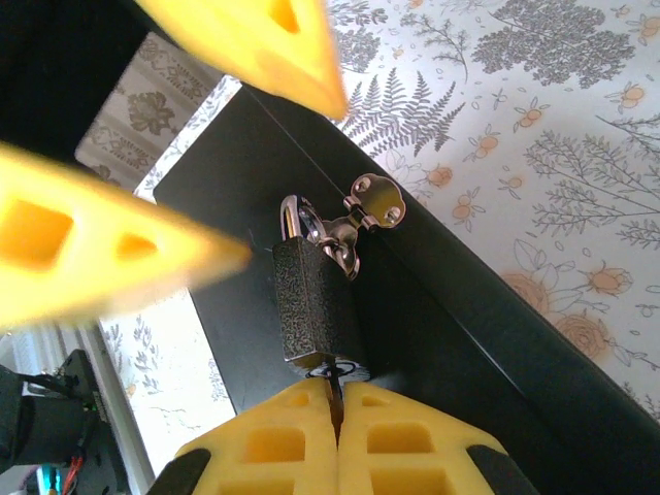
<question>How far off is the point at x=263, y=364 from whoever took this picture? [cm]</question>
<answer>12.5cm.</answer>
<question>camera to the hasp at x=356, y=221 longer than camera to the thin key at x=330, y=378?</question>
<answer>Yes.</answer>
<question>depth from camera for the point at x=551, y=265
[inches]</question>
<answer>10.1in.</answer>
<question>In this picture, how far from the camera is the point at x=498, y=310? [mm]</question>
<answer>93mm.</answer>
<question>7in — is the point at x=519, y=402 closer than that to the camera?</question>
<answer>Yes.</answer>
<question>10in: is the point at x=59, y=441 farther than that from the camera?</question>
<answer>Yes.</answer>
